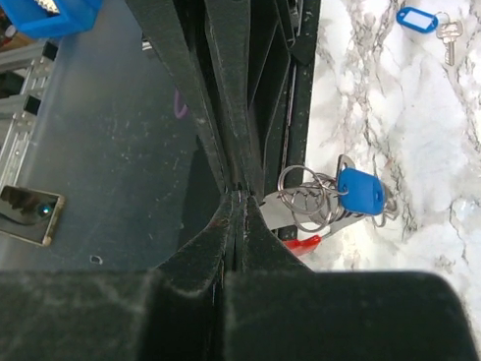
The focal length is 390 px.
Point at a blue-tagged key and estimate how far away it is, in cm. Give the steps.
Location: (413, 18)
Endpoints: (398, 13), (436, 26)
Size in pixels = √((436 − 398)² + (26 − 13)²) = 40 px
Real size ≈ 4.5 cm
Depth = focal length × real size / size in pixels = 390 × 4.5 / 40 = 43.9 cm
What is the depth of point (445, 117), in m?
0.377
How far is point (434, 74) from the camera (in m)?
0.396
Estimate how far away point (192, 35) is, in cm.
13.7
